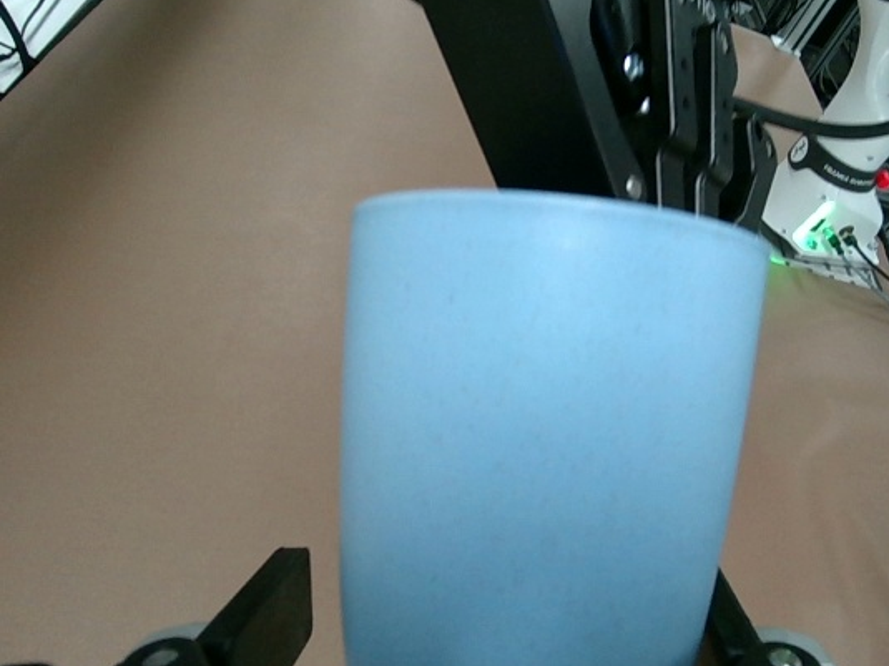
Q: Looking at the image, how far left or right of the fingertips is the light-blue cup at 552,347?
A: right 1.3cm
